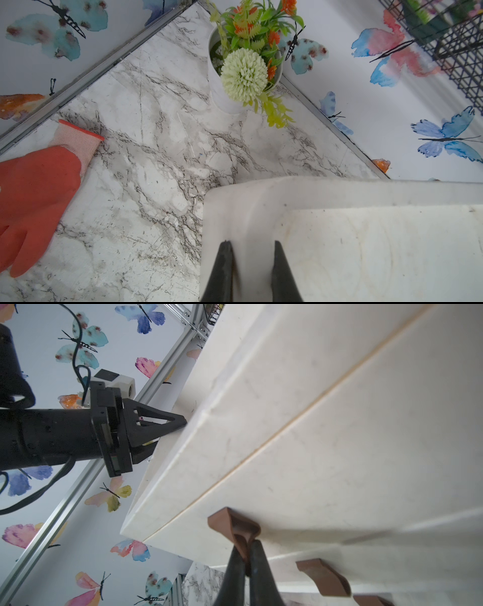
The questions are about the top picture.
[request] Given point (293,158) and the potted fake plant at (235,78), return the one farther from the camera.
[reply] Point (293,158)
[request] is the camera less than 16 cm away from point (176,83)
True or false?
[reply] False
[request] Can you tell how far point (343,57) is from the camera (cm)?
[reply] 34.7 cm
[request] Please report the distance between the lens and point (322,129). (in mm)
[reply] 446 mm
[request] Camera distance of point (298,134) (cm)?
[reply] 42.1 cm
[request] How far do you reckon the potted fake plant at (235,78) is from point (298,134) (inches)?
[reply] 10.1 in
